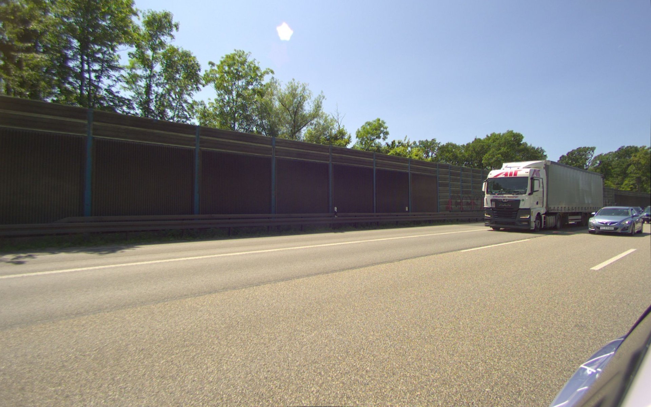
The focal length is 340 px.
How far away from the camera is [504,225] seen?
18.8 metres

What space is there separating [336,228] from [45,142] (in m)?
13.4

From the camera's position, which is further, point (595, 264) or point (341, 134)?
point (341, 134)

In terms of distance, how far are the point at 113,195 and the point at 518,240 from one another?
1609 centimetres

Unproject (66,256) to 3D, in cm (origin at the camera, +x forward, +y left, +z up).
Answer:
(909, 687, -147)

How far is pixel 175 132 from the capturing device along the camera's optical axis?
14.5m

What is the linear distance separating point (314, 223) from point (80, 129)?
1057 centimetres

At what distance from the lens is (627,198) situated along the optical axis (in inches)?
2826

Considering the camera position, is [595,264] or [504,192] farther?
[504,192]

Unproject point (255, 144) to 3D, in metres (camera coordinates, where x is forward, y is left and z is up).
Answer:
(17.06, 3.31, 2.67)

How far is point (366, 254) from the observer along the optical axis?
31.5ft

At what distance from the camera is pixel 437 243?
12422 mm

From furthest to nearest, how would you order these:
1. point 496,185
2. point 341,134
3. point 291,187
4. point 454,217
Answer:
point 341,134
point 454,217
point 496,185
point 291,187

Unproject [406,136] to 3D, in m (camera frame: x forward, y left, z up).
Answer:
(30.82, -7.78, 5.58)

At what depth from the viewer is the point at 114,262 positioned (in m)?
8.25

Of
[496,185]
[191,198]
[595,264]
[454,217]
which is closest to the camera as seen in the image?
[595,264]

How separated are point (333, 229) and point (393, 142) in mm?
15452

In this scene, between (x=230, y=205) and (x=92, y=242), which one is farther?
(x=230, y=205)

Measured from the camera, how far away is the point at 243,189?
53.8ft

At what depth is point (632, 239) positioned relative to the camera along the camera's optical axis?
14.2 meters

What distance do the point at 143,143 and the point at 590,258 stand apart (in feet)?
51.6

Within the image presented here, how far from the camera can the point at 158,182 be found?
45.7 feet

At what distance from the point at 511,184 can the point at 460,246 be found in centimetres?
1148
